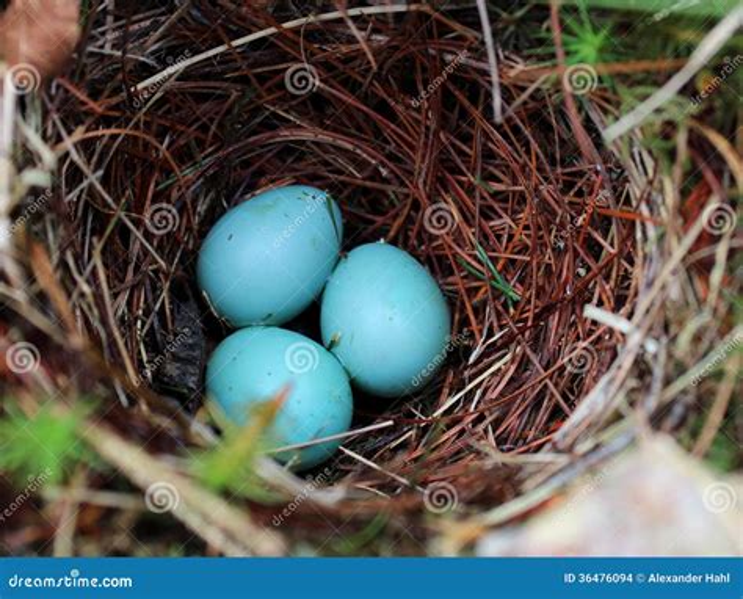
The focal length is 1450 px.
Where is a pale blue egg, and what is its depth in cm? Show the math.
Location: (384, 320)
Opposite edges: (364, 245), (406, 392)
Size in the image = sqrt((406 - 364)**2 + (392 - 245)**2) = 153 px
Real size ~ 2.1 cm
Depth = focal length * real size / size in the image = 1450 * 2.1 / 153 = 19.9 cm
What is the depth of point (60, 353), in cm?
17.1
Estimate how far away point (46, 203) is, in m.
0.18
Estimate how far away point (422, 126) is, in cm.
21.0
